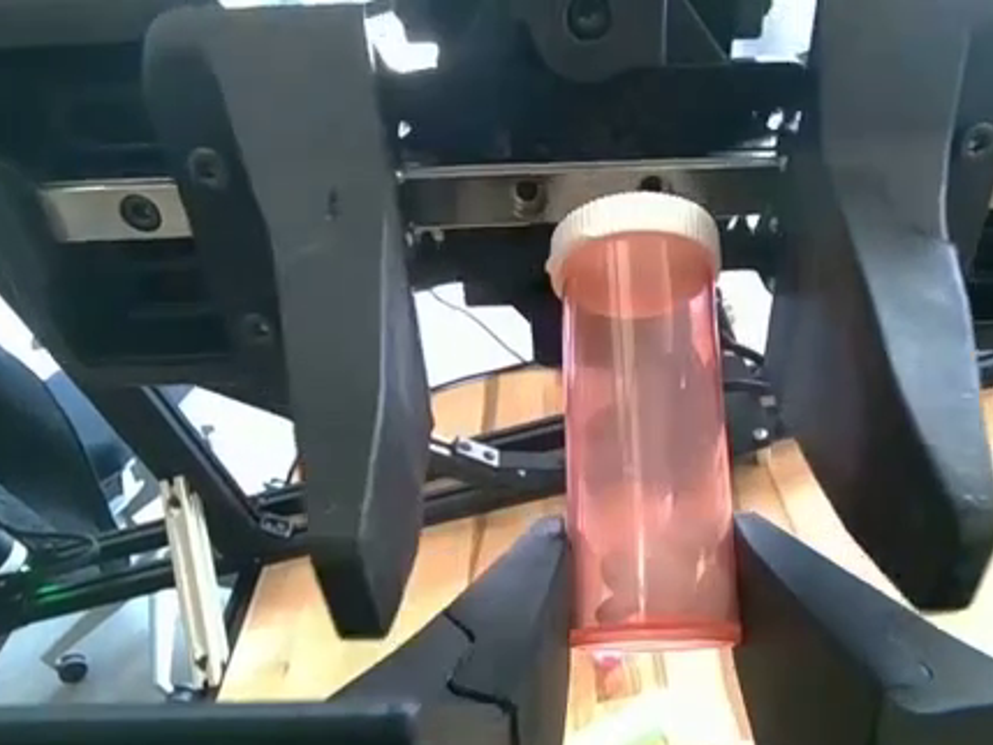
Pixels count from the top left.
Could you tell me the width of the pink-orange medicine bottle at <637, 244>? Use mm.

Around 22 mm, I'd say.

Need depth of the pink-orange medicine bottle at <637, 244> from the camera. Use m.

Roughly 0.104 m.

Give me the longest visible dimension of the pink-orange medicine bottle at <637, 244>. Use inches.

It measures roughly 2.4 in.

